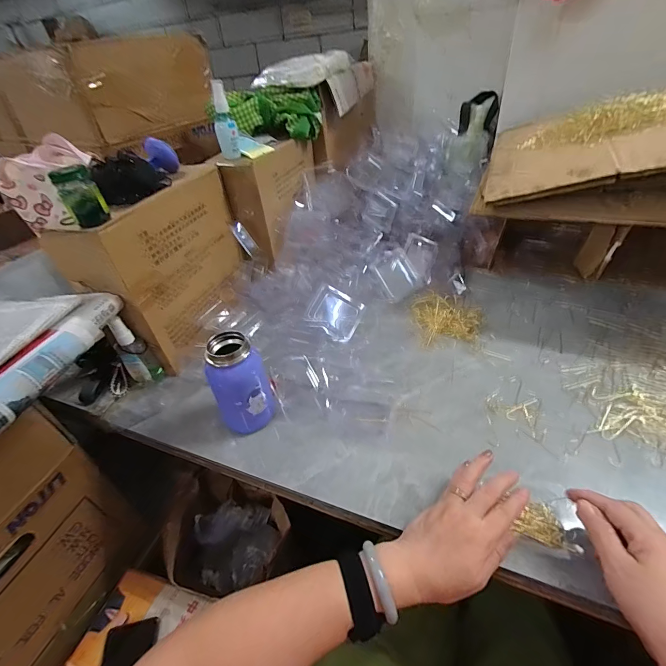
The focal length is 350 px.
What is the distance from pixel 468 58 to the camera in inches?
36.44

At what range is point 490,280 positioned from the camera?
0.77m

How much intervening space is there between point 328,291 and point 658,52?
82.1 centimetres

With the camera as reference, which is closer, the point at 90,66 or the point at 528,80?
the point at 90,66

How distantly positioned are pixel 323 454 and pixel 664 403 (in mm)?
475

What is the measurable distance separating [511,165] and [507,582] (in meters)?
0.64

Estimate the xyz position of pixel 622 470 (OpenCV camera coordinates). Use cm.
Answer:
(34.5, 16.4, 42.1)

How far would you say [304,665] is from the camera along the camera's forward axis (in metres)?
0.30

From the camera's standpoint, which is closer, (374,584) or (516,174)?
(374,584)

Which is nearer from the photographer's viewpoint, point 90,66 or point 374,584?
point 374,584

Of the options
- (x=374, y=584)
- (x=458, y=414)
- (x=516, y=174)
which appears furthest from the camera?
(x=516, y=174)

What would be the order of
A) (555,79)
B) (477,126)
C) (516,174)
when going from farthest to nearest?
(477,126)
(555,79)
(516,174)

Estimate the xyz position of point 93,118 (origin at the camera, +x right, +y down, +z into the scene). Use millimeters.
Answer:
(-453, -405, 668)

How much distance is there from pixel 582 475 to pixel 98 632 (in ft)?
2.48

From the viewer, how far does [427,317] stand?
663 mm

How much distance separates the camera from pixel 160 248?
0.55 metres

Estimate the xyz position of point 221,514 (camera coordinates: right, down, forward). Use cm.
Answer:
(-22.9, 37.4, 72.9)

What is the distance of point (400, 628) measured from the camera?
0.46 meters

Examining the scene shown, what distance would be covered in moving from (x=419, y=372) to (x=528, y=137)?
1.744 ft

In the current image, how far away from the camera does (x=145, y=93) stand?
29.06 inches

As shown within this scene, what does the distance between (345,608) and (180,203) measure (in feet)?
1.94

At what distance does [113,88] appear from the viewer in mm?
682

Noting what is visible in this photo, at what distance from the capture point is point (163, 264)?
22.17 inches
